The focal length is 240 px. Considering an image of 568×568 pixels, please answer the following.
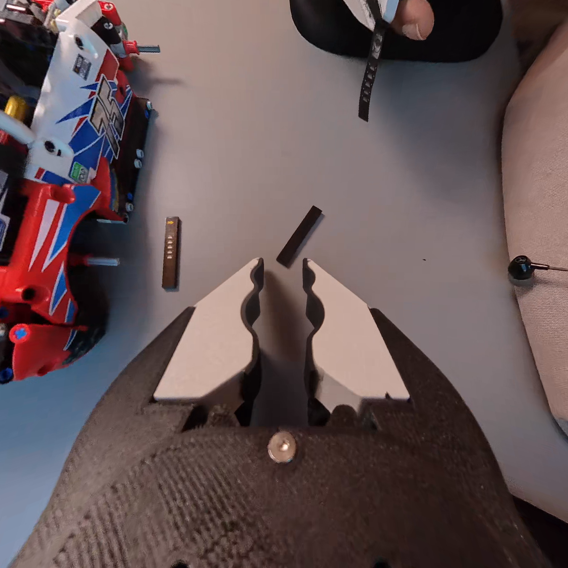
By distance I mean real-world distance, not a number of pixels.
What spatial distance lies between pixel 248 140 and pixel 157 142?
0.214 ft

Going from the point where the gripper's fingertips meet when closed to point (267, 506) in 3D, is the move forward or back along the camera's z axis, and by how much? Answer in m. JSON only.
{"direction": "back", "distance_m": 0.110}

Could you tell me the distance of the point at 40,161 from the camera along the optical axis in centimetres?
11.3

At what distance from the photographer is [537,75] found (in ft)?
0.57

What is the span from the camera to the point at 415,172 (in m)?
0.18

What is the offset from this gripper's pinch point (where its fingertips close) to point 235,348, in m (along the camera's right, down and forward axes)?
(-0.016, 0.035, -0.076)

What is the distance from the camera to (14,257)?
0.10m

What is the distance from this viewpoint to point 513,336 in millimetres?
164

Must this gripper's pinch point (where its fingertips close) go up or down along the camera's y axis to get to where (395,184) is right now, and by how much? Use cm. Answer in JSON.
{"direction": "up", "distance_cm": 6.2}

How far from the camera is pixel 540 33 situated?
22.3 centimetres

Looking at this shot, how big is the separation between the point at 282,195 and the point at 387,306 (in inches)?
4.21

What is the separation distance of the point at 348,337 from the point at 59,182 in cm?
15.4

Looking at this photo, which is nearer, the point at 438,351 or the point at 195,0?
the point at 438,351

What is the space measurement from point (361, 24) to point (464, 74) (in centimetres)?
10.3

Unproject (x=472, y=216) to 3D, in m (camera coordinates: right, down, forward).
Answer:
(0.143, -0.051, 0.181)

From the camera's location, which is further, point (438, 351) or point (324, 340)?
point (438, 351)

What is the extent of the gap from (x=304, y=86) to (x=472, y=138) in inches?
5.66

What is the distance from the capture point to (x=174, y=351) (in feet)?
0.25

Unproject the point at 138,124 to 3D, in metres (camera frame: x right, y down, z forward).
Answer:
(-0.100, -0.110, 0.164)

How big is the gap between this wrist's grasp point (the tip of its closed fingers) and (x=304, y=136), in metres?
0.10

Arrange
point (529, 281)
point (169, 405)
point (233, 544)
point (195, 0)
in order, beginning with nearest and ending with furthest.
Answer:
1. point (233, 544)
2. point (169, 405)
3. point (529, 281)
4. point (195, 0)

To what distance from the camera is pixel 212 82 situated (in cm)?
18.6

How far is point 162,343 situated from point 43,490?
0.13 meters

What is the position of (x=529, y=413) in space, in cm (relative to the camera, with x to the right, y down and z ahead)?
(15.9, 8.4, 15.4)

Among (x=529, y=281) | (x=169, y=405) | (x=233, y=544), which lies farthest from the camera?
(x=529, y=281)

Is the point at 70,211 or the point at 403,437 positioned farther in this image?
the point at 70,211

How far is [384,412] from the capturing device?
60 millimetres
